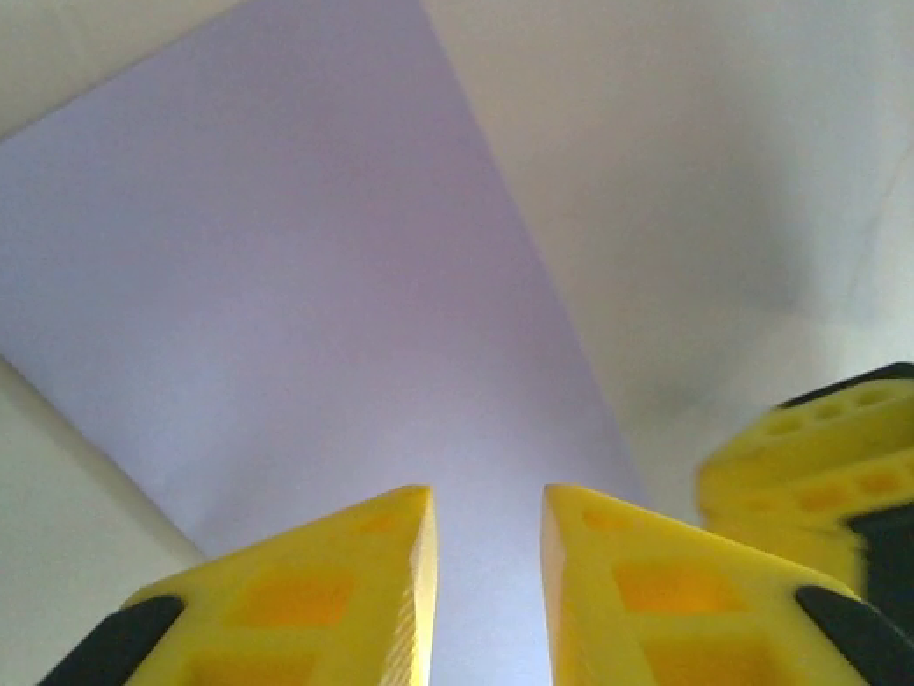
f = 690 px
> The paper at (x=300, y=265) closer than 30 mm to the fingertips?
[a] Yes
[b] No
b
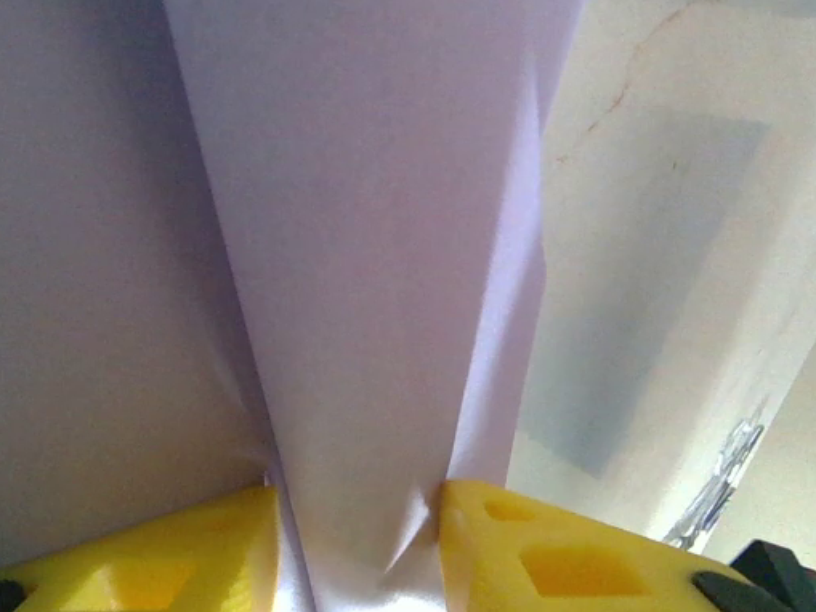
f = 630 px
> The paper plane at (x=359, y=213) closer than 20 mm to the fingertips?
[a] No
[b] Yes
a
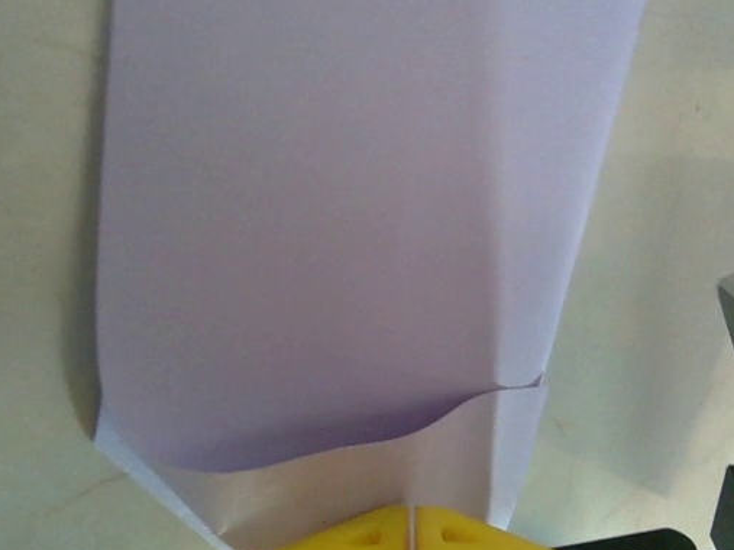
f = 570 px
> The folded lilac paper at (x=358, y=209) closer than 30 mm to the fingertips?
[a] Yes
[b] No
b
